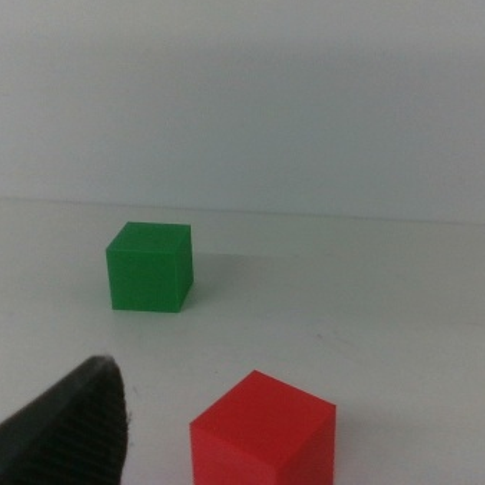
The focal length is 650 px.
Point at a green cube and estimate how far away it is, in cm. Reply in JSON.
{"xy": [148, 267], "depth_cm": 46.4}
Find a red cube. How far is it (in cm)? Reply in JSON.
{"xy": [263, 431], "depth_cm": 28.3}
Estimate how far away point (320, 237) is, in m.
0.61
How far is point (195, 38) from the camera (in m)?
0.60
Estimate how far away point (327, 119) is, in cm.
62.1
